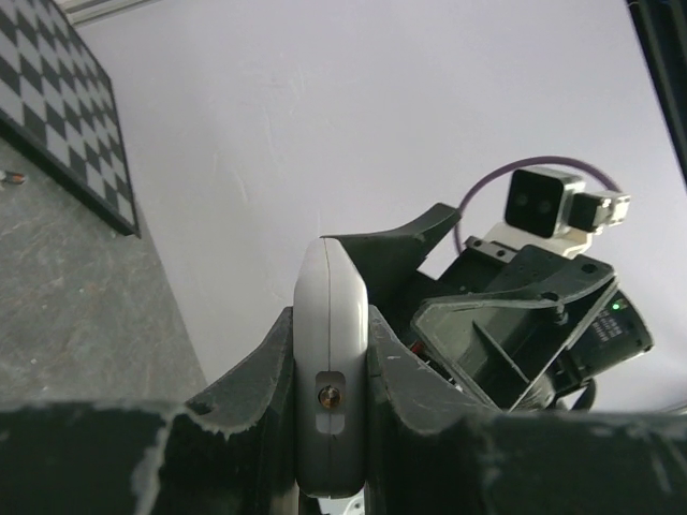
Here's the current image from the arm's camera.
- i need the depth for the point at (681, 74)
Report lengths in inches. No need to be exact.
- About 78 in.
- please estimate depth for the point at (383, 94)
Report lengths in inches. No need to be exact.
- About 32 in from the camera.
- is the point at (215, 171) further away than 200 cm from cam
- No
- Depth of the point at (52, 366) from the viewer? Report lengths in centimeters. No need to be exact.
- Close to 39 cm.
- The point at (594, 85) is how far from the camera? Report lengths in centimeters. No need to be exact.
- 83 cm from the camera.
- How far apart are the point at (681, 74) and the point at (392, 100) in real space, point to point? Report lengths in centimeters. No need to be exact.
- It's about 188 cm.
